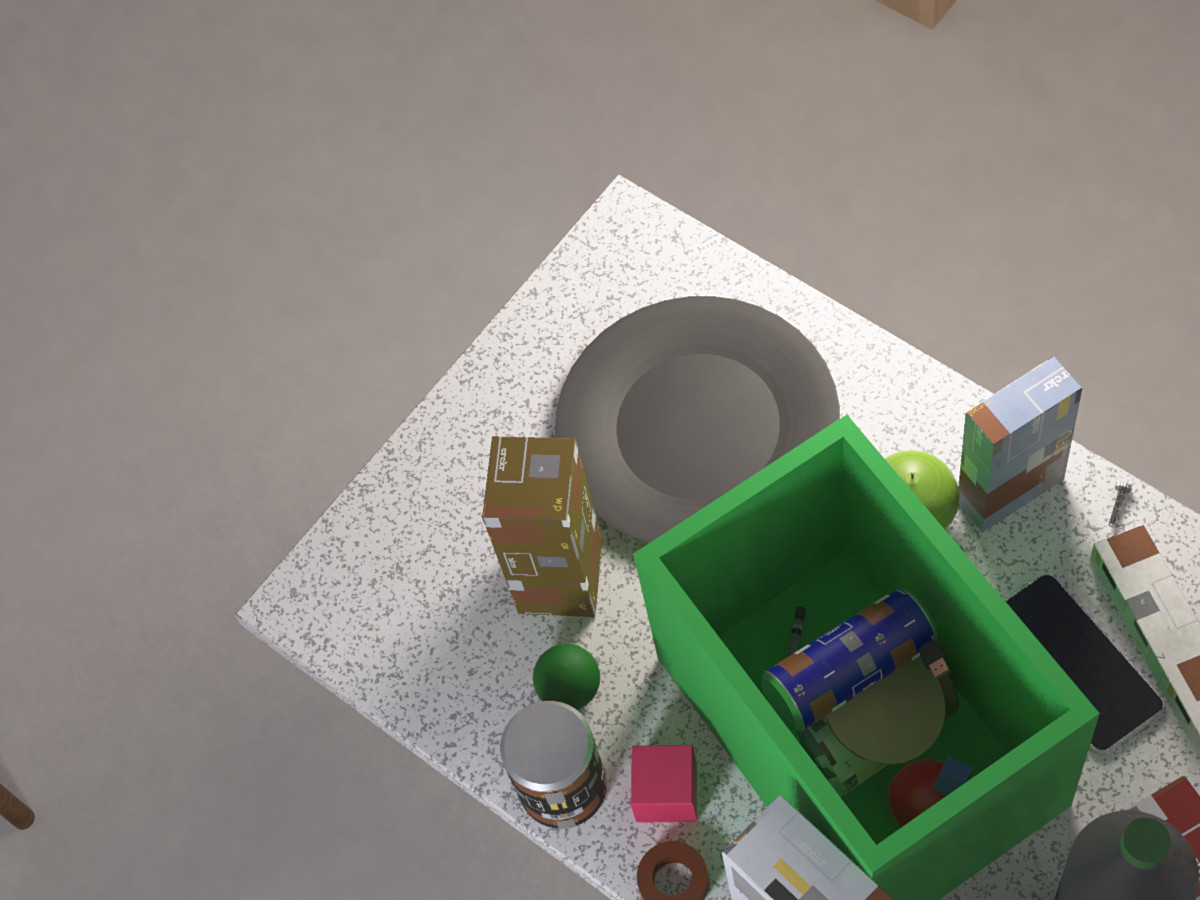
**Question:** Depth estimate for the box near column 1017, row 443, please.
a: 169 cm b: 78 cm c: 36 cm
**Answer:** a

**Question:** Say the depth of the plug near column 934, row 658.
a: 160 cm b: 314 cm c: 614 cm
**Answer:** a

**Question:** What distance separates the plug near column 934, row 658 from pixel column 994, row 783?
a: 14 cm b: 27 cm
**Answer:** a

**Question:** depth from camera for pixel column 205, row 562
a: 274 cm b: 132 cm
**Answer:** a

